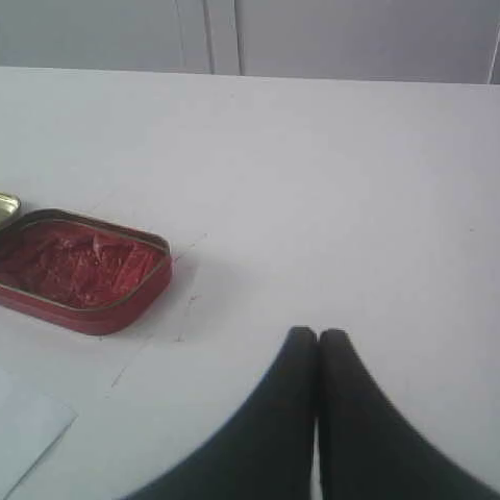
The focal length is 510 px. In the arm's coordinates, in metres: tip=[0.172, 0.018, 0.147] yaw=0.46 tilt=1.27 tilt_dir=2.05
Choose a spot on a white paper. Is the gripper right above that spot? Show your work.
White paper: pixel (26, 421)
Going straight down, the gripper lands: below the picture
Gap right in the picture ≈ -0.164 m
Gap up in the picture ≈ 0.085 m
Picture right, in the arm's axes = (cos(yaw), sin(yaw)) = (cos(0.46), sin(0.46)) = (0.896, 0.444)
Picture up, in the arm's axes = (-sin(yaw), cos(yaw)) = (-0.444, 0.896)
Move = gap right · picture right + gap up · picture up = -0.164 · (0.896, 0.444) + 0.085 · (-0.444, 0.896) = (-0.185, 0.003) m
New position = tip + move = (0.172, 0.018) + (-0.185, 0.003) = (-0.013, 0.021) m
Length of the move = √((-0.185)² + 0.003²) = 0.185 m
Lined up (within 0.02 m)? 0.185 ≥ 0.02, so no
